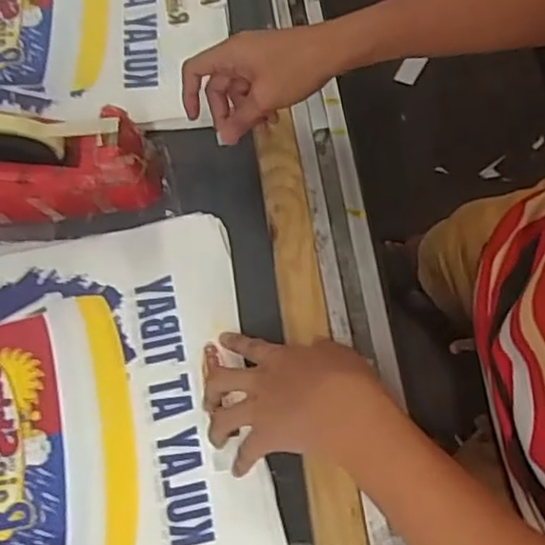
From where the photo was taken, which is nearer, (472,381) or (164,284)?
(164,284)

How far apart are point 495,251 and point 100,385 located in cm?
36.8

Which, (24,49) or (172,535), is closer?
(172,535)

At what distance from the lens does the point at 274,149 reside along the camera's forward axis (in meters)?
0.611

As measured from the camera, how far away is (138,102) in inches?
25.67

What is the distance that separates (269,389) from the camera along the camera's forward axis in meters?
0.455

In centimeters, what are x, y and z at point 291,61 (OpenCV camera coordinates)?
(1.4, -16.5, 50.1)

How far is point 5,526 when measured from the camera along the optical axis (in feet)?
1.761

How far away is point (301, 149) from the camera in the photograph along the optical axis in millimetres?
617

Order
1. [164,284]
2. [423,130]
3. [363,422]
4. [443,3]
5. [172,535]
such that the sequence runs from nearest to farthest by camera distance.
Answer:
[363,422]
[443,3]
[172,535]
[164,284]
[423,130]

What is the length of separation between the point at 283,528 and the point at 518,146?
122.3 cm

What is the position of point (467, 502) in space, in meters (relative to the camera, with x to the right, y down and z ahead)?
(0.105, 0.123, 0.368)

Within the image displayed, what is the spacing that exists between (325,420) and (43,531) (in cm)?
27.4

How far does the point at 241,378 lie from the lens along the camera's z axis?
505 millimetres

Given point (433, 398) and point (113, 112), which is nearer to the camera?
point (113, 112)

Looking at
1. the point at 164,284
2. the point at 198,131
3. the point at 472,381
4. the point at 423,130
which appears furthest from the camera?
the point at 423,130

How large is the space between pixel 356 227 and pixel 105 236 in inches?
9.11

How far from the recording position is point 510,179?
57.26 inches

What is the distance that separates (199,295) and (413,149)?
3.591ft

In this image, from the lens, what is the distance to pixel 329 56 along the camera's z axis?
0.498 metres

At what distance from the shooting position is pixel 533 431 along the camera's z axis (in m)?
0.470

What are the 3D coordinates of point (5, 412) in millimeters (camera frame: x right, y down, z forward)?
(-226, 117, 562)

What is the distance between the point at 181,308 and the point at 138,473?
5.49 inches
